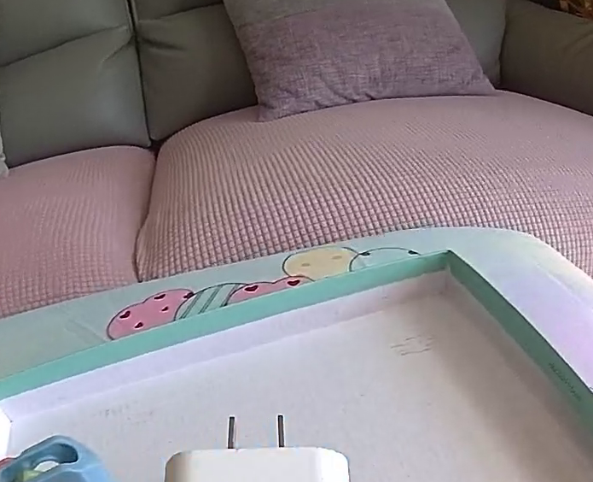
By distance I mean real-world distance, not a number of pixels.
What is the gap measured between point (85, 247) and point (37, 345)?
0.623ft

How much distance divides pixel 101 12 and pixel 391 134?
0.657 m

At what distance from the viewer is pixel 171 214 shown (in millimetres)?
554

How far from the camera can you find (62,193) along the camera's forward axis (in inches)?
25.51

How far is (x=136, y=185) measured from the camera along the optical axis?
727 mm

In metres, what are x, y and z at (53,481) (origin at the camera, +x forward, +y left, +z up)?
(0.146, 0.081, -0.076)

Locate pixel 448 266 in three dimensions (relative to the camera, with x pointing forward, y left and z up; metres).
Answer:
(0.313, -0.092, -0.012)

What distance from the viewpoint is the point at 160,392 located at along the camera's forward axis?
0.273 m

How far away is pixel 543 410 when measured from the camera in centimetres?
23.1

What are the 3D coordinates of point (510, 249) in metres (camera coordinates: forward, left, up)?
(0.395, -0.169, 0.001)

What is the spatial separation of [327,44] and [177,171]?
1.057ft

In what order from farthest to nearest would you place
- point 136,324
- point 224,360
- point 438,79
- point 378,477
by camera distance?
point 438,79
point 136,324
point 224,360
point 378,477

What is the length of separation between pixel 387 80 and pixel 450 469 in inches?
27.90

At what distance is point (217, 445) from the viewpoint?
0.236 meters

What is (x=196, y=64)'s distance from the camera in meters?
0.898

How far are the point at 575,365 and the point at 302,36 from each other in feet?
2.222

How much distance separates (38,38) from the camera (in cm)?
89.1

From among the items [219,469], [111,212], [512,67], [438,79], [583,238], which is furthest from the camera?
[512,67]

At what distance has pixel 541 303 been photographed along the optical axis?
12.50 inches

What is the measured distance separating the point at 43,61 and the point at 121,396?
843 millimetres

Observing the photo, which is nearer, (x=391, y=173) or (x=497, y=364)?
(x=497, y=364)

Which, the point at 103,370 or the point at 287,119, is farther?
the point at 287,119

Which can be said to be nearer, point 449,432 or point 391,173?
point 449,432
